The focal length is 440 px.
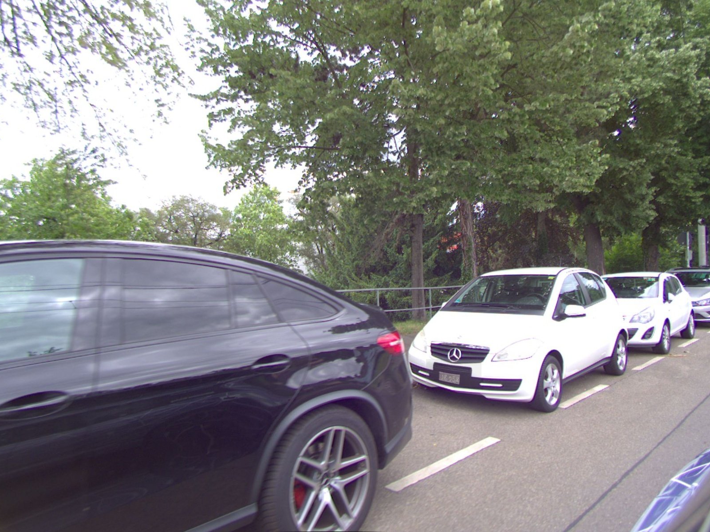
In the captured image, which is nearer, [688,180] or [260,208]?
[688,180]

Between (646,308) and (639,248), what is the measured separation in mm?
24946

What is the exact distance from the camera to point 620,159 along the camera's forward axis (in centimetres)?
1607

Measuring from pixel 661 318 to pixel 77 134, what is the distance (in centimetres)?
988

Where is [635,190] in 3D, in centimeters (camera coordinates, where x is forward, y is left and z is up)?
(1834, -1123, 293)

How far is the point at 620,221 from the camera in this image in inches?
734

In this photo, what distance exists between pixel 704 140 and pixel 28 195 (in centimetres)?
2837

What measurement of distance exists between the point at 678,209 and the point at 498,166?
1760 centimetres

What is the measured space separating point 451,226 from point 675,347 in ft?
64.4

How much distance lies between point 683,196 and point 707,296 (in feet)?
35.3

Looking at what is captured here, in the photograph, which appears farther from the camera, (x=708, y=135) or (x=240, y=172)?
(x=708, y=135)

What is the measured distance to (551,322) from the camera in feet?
17.2

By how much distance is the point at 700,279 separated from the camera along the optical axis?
14.7 meters

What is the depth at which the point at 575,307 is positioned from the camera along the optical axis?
546 centimetres

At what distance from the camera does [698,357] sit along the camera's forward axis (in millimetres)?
7818

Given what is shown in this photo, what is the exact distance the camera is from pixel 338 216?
9.19m

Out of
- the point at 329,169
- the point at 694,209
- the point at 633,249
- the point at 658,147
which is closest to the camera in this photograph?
the point at 329,169

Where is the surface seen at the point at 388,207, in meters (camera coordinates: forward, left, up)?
(7.95, -0.59, 1.01)

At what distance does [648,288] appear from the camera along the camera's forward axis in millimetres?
10796

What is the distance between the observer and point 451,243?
27972 mm

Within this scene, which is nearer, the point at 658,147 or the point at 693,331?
the point at 693,331

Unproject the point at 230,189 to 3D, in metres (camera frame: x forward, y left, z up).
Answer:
(10.65, 3.05, 1.83)

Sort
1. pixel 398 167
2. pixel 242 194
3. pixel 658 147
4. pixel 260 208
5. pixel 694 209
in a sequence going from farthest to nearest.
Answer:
pixel 242 194, pixel 260 208, pixel 694 209, pixel 658 147, pixel 398 167
